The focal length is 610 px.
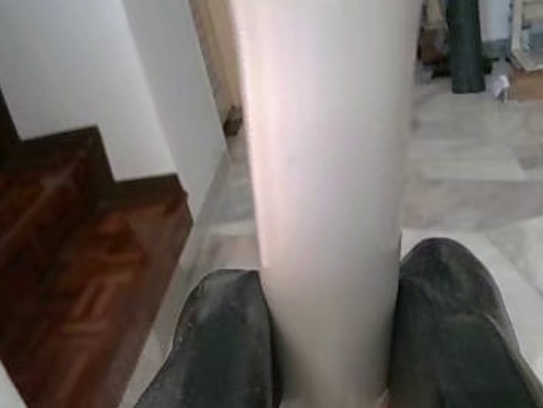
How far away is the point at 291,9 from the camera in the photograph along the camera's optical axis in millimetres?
65

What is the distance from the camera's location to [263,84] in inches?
2.76

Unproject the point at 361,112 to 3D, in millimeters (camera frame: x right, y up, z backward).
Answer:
(10, 10, -69)

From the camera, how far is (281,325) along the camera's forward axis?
0.09m

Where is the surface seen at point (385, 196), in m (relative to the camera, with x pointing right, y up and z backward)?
(0.014, 0.001, -0.076)

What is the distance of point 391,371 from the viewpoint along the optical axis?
92mm

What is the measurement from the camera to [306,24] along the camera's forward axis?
0.07 meters

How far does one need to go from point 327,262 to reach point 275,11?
31 millimetres

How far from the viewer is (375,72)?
0.07m

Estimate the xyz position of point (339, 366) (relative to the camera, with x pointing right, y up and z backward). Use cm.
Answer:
(1.0, -2.4, -8.7)

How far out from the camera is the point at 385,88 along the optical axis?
6.9cm

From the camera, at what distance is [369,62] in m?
0.07

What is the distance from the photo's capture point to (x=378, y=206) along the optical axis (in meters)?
0.08

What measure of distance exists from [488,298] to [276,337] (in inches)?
1.24
